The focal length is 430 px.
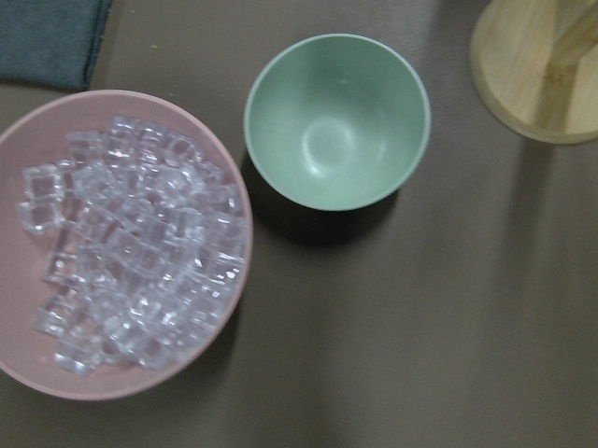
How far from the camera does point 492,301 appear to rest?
346mm

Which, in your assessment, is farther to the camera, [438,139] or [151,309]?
[438,139]

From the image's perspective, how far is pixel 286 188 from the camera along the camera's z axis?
327 millimetres

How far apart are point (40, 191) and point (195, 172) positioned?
0.118 meters

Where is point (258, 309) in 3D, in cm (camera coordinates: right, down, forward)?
(-3.5, 7.2, 35.7)

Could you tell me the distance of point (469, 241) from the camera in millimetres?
353

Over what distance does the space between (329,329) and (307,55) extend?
21.8cm

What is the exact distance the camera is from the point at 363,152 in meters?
0.360

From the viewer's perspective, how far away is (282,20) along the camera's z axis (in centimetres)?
38.9

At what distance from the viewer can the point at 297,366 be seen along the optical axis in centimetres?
35.0

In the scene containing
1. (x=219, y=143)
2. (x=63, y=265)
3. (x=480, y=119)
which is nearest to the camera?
(x=219, y=143)

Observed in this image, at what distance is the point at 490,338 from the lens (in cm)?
34.3

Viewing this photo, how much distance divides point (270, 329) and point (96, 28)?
31.2cm

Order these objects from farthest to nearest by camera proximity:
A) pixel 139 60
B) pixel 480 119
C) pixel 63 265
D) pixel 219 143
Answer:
pixel 139 60 > pixel 480 119 > pixel 63 265 > pixel 219 143

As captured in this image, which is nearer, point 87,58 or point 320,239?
point 320,239

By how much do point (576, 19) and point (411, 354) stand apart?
0.951 feet

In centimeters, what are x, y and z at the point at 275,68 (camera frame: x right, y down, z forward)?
(-1.9, -11.7, 32.7)

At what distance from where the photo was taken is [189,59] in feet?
1.280

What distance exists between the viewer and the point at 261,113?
0.335 meters

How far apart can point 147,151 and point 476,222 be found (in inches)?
10.42

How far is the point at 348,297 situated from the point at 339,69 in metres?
0.185

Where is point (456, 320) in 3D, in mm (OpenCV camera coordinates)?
(125, 79, 346)

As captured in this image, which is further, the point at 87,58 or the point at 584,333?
the point at 87,58
